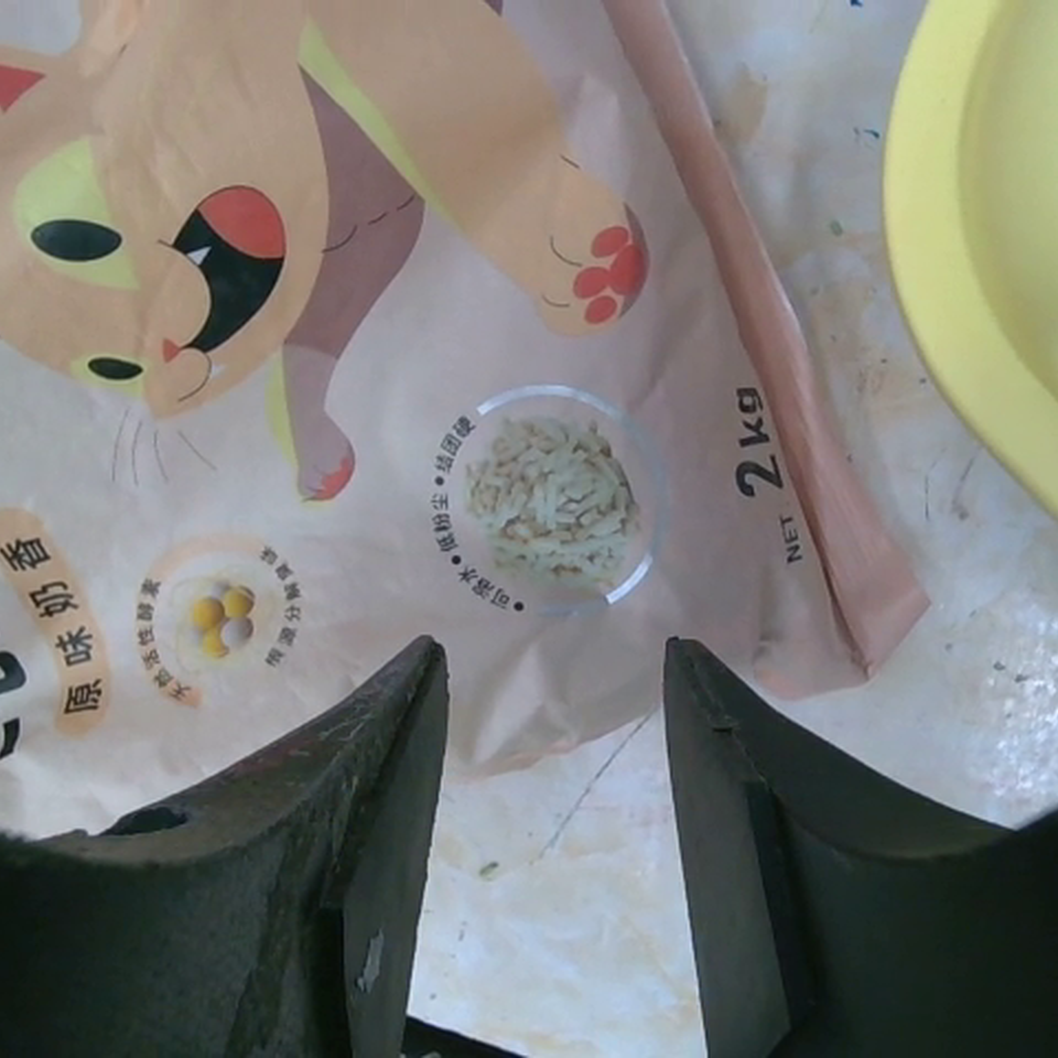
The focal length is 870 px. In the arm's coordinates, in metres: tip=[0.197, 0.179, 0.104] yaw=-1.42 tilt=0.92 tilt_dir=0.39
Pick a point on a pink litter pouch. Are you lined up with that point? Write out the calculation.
Pink litter pouch: pixel (325, 331)
Spot straight below the gripper: (624, 629)
Error right in the image ~ -0.059 m
Error up in the image ~ 0.064 m
Image right, in the arm's axes = (cos(yaw), sin(yaw)) = (cos(-1.42), sin(-1.42)) = (0.150, -0.989)
Image up, in the arm's axes = (-sin(yaw), cos(yaw)) = (0.989, 0.150)
Move = error right * image right + error up * image up = -0.059 * (0.150, -0.989) + 0.064 * (0.989, 0.150) = (0.054, 0.068) m
Target = tip + move = (0.197, 0.179) + (0.054, 0.068) = (0.251, 0.247) m
Distance to move = sqrt(0.054**2 + 0.068**2) = 0.087 m
Lined up (within 0.02 m)? 0.087 >= 0.02, so no
